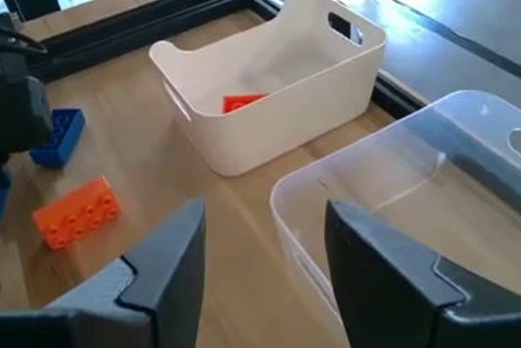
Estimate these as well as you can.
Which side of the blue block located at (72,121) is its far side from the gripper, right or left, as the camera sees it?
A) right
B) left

B

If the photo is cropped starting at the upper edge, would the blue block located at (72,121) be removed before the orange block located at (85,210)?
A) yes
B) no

A

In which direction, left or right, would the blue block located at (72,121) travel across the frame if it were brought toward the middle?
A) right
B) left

A

